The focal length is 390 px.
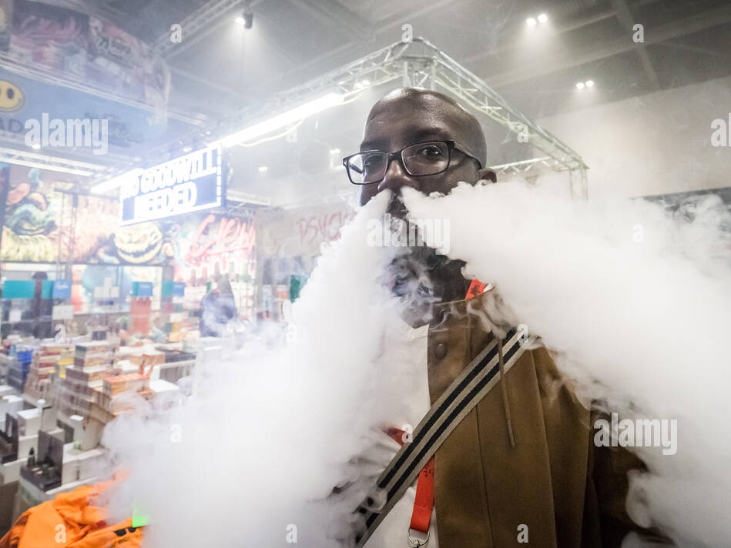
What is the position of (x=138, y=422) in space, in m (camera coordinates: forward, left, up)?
(1.80, 0.96, -0.64)

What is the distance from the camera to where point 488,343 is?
41.1 inches

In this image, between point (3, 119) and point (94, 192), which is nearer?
point (3, 119)

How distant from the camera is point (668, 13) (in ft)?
16.3

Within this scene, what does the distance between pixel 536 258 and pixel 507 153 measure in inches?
296

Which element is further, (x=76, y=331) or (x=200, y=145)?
(x=76, y=331)

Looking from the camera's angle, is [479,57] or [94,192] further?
[94,192]

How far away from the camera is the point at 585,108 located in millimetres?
6989

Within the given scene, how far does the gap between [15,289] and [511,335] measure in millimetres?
11627

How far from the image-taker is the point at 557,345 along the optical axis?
99 centimetres

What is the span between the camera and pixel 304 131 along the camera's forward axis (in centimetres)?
1041

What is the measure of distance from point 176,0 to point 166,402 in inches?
270

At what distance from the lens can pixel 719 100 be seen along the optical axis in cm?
555

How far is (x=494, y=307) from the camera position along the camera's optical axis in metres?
1.07

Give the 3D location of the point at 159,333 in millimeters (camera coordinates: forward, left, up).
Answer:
(7646, 3710, -1095)

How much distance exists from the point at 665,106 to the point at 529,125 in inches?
106

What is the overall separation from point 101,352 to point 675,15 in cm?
849

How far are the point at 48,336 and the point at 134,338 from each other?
11.2 ft

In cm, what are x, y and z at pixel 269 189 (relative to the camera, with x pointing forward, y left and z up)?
(1591, 367, 338)

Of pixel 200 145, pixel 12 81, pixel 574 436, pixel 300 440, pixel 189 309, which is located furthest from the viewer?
pixel 189 309

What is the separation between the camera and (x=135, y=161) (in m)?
10.2

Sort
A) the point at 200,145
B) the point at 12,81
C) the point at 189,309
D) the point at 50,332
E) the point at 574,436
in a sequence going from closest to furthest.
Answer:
1. the point at 574,436
2. the point at 12,81
3. the point at 200,145
4. the point at 50,332
5. the point at 189,309

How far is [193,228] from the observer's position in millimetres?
15713
